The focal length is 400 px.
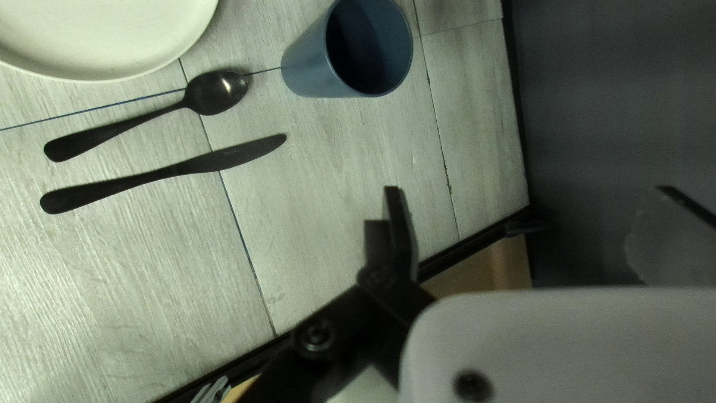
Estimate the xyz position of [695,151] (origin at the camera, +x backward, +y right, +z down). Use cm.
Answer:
(-49.1, 41.9, -5.7)

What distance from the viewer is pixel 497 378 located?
0.068 m

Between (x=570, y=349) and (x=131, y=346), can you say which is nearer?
(x=570, y=349)

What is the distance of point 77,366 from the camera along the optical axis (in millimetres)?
397

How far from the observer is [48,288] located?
0.378 m

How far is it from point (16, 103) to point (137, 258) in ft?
0.567

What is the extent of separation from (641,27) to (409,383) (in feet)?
2.034

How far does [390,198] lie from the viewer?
13.7cm

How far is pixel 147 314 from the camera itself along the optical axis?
16.64 inches

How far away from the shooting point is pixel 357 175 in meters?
0.522

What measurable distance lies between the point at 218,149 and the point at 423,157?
28.0 centimetres

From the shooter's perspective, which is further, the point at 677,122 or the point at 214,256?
the point at 677,122

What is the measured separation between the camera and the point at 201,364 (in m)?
0.456

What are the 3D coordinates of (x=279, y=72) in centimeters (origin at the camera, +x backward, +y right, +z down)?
(-45.6, -8.4, -14.3)

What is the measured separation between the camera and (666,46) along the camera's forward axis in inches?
19.37

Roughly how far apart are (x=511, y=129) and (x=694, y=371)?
2.059 ft

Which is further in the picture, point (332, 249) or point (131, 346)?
point (332, 249)
